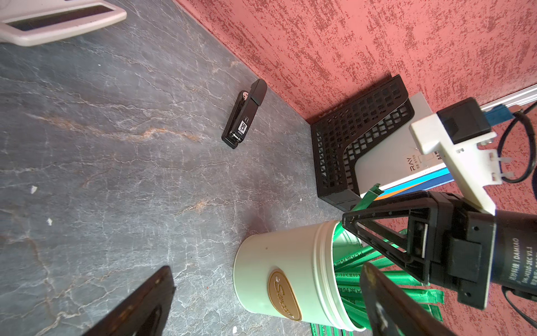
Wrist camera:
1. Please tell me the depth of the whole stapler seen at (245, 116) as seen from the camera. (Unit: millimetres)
approx. 343 millimetres
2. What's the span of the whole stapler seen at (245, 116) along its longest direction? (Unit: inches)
approx. 5.7 inches
